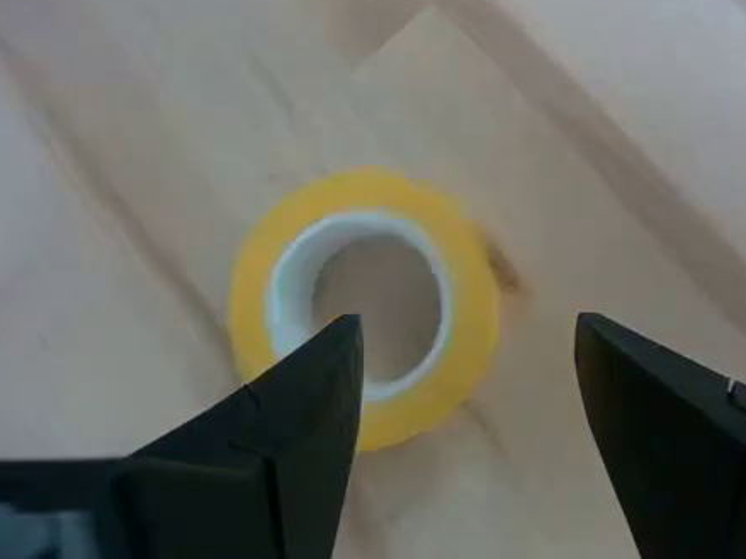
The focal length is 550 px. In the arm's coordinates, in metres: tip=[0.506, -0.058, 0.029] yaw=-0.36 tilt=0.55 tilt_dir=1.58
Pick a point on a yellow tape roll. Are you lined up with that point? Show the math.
Yellow tape roll: at (357, 204)
Where the gripper would land: (493, 347)
Error right in the image ≈ -0.032 m
Error up in the image ≈ 0.033 m
Image right, in the arm's axes = (cos(yaw), sin(yaw)) = (cos(-0.36), sin(-0.36)) = (0.936, -0.352)
Image up, in the arm's axes = (-sin(yaw), cos(yaw)) = (0.352, 0.936)
Move = error right × image right + error up × image up = -0.032 × (0.936, -0.352) + 0.033 × (0.352, 0.936) = (-0.018, 0.042) m
Goal = tip + move = (0.506, -0.058) + (-0.018, 0.042) = (0.488, -0.016) m
Length of the move = √((-0.018)² + 0.042²) = 0.046 m
Lined up (within 0.02 m)? 0.046 ≥ 0.02, so no
